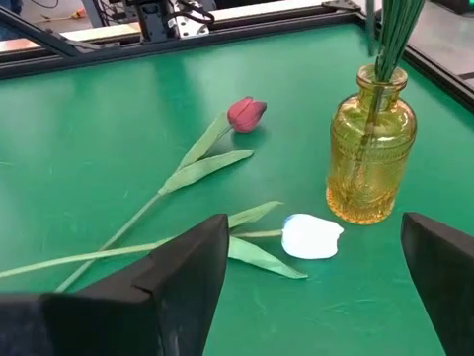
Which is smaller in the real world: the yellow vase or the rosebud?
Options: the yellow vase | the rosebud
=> the rosebud
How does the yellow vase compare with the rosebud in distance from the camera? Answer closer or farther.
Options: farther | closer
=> closer
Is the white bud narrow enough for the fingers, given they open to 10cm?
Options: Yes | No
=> Yes
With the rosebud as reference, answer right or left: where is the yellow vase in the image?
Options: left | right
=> right
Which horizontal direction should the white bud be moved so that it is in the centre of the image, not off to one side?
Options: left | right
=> left
